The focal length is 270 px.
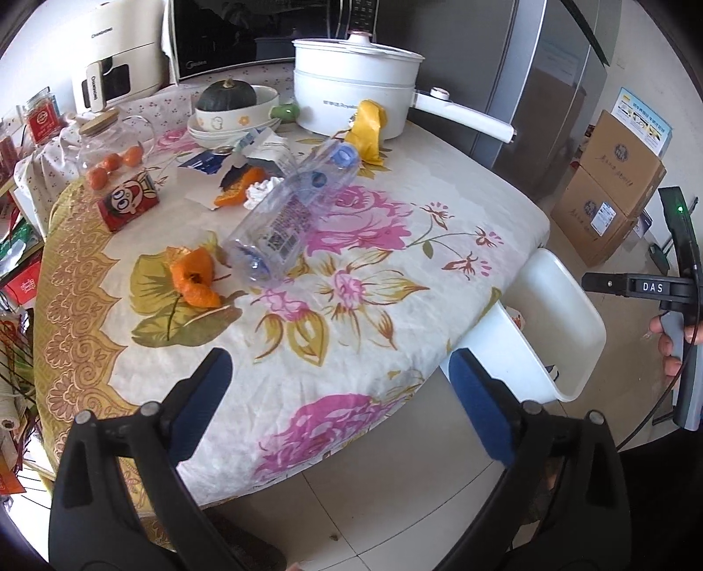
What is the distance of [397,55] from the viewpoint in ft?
0.966

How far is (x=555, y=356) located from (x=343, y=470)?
18.62 inches

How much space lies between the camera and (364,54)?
288 mm

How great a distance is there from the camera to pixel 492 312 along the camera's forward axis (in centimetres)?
32.4

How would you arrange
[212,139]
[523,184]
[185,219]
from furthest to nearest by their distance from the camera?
[523,184] > [212,139] > [185,219]

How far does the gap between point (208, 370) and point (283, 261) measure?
132 mm

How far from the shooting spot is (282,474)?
182 millimetres

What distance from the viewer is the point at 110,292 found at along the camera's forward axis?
21.3 cm

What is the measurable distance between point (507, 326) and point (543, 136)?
0.652 metres

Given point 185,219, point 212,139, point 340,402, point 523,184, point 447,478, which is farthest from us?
point 523,184

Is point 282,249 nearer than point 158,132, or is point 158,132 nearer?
point 282,249

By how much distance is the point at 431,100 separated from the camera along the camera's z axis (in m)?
0.384

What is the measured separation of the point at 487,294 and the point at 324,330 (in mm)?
172

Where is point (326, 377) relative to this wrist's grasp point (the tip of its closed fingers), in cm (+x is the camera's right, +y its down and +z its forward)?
(-1.0, 4.3, 6.6)

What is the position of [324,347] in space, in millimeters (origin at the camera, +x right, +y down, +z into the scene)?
(-12, 57, 212)

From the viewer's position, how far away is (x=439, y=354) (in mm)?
221

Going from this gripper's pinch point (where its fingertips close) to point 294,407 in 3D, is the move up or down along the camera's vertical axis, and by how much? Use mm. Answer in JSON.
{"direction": "down", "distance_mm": 61}

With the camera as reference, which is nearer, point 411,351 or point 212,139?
point 411,351

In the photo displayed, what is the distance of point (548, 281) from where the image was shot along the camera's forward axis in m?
0.403

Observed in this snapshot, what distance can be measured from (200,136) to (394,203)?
323 mm

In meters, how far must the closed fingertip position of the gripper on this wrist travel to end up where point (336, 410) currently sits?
0.083

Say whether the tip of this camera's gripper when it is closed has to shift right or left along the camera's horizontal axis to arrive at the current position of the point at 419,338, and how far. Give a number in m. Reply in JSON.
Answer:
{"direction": "right", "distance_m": 0.068}

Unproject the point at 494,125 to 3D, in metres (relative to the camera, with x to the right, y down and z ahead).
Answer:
(0.281, -0.276, 0.377)

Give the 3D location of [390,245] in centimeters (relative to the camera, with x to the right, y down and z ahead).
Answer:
(5.4, -3.4, 28.5)

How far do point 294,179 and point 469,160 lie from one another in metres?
0.385

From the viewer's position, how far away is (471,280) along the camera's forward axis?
26.4cm

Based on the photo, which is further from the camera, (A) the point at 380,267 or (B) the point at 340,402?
(A) the point at 380,267
